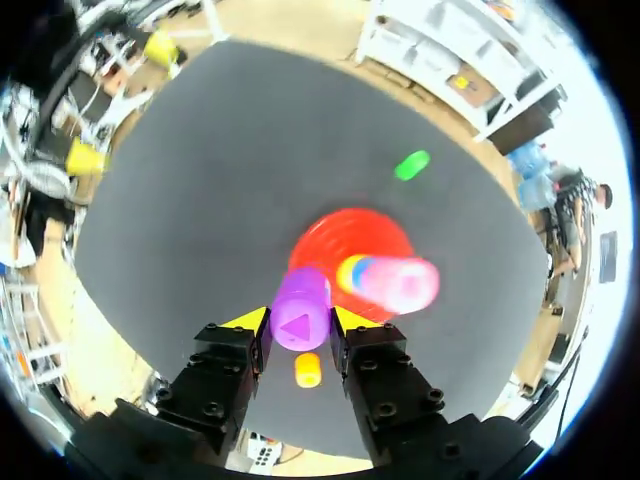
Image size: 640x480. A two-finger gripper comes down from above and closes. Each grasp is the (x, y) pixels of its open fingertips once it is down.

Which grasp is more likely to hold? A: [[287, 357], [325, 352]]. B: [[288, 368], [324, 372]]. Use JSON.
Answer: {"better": "B", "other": "slips"}

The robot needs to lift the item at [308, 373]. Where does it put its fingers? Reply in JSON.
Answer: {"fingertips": [[287, 376], [328, 359]]}

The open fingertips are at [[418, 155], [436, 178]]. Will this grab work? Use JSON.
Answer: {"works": false, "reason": "slips"}

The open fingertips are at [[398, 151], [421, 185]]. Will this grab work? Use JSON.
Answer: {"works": true}

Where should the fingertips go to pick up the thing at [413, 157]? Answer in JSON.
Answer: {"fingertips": [[400, 155], [419, 179]]}

